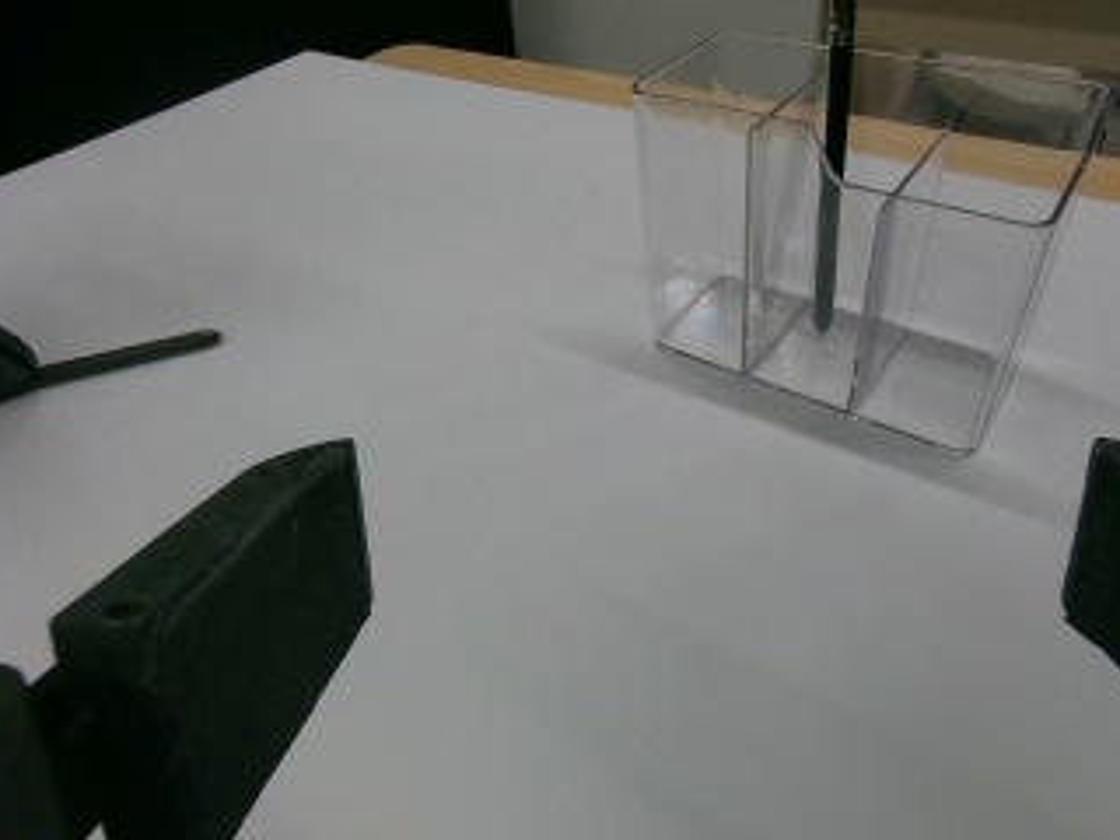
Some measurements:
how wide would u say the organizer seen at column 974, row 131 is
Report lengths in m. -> It measures about 0.13 metres.
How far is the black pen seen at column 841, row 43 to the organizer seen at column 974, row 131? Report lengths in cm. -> approx 5 centimetres
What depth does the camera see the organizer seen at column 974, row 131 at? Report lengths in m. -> Around 0.24 metres.
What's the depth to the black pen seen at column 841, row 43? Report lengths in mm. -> Its depth is about 238 millimetres.
